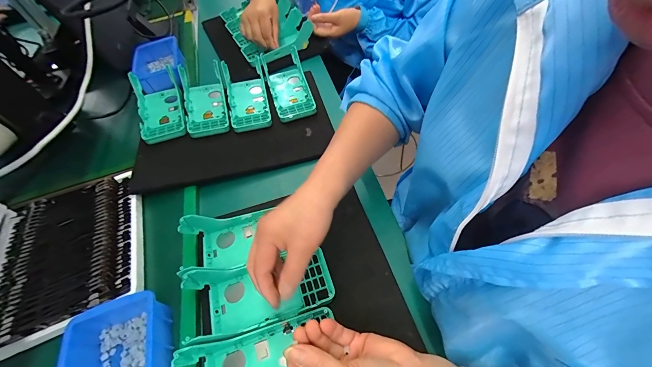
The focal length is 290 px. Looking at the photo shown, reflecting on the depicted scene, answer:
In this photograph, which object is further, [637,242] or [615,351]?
[615,351]

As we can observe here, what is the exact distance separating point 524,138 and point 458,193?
101mm

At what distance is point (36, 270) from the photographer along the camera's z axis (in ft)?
1.293

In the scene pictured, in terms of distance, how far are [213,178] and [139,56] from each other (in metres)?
0.427

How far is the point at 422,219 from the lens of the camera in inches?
14.59

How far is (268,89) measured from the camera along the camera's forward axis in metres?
0.583

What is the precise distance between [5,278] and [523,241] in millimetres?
623

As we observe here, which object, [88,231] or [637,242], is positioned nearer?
[637,242]

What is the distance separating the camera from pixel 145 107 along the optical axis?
1.840 ft

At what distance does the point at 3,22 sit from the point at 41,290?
1397 millimetres

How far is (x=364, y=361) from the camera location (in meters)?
0.248

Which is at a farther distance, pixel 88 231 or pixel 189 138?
pixel 189 138

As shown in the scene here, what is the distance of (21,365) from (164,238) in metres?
0.208

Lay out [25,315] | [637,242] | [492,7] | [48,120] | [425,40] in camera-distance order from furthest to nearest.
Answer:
[48,120]
[25,315]
[425,40]
[492,7]
[637,242]

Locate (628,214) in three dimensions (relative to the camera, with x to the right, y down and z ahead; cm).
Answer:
(13.5, 1.4, 12.7)

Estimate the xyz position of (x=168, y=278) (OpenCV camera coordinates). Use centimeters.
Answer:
(-21.4, 12.9, 39.0)

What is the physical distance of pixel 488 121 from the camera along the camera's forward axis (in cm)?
23.3

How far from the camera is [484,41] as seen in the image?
226 mm

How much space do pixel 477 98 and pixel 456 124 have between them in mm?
27

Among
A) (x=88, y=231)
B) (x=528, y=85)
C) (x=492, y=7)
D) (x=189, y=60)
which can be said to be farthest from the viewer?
(x=189, y=60)

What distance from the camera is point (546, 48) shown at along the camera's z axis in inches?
5.89

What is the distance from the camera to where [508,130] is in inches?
6.26

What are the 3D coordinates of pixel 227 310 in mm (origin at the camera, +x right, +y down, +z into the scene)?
(-125, 160, 361)
